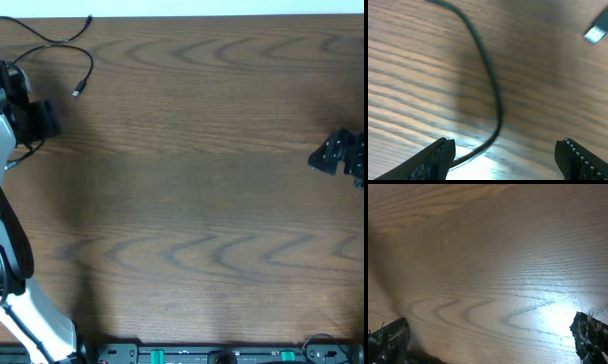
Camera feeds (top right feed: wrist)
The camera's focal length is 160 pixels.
(1) Is the plug at (600, 27) rightward of where the gripper currently is? Write 1 for yes and 0 for no.
Solution: 1
(2) How far ahead along the tool axis is the plug at (600, 27) from the TCP? Measure in centimetres. Reply in plain English.
Solution: Ignoring sideways offset, the plug at (600, 27) is ahead of the fingertips along the gripper's pointing direction by 9.5 cm.
